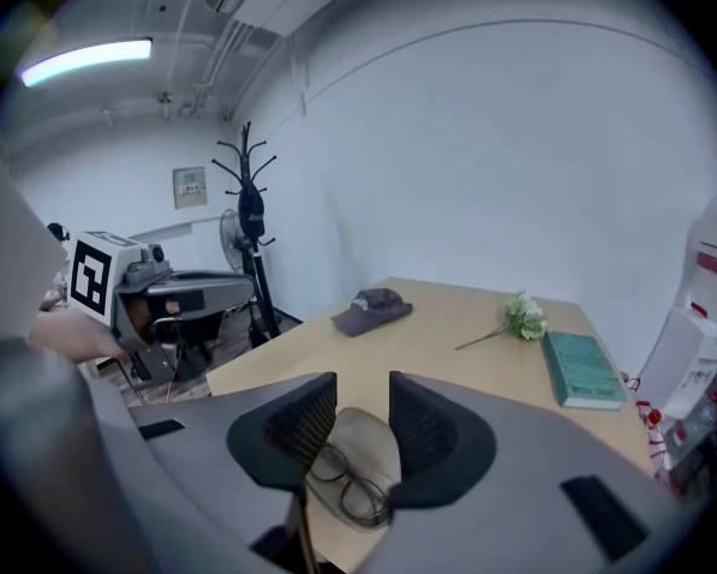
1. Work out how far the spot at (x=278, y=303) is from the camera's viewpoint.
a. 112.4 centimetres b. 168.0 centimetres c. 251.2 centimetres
c
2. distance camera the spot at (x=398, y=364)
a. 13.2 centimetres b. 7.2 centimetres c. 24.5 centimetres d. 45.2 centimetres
d
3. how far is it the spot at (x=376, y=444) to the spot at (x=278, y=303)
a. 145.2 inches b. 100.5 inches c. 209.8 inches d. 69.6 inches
b
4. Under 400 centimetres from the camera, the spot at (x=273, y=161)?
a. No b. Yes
b
